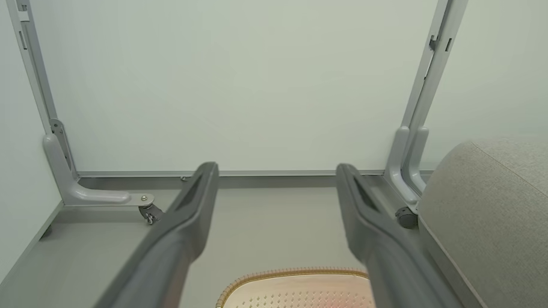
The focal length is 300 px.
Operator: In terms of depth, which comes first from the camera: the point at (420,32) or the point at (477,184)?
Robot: the point at (477,184)
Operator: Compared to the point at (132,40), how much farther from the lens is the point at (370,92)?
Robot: about 158 mm
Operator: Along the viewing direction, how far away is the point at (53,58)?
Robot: about 660 mm
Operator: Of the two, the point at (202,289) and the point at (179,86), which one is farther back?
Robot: the point at (179,86)
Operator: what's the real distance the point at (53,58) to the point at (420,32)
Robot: about 907 mm
